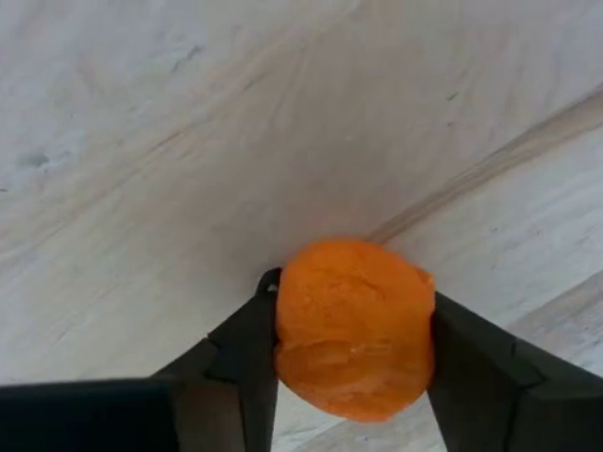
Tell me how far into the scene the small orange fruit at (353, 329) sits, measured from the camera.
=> 8.4 centimeters
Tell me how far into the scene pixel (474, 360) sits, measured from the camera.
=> 7.0 centimeters
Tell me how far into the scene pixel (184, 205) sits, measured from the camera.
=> 10.3 centimeters
